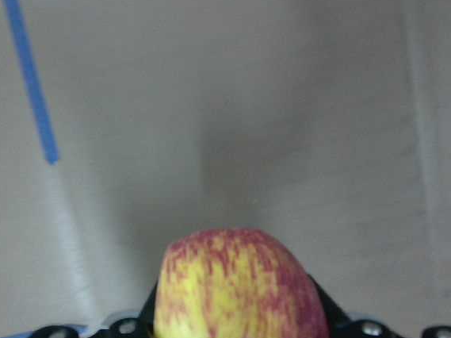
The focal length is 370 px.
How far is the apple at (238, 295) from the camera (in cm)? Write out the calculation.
Real span ~ 5.4 cm
Edges: (156, 295), (317, 295)
Apparent span = 317 - 156 = 161 px
Depth = focal length * real span / apparent span = 370 * 5.4 / 161 = 12.4 cm
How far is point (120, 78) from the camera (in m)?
0.222
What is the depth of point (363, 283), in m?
0.237
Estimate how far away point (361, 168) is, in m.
0.227
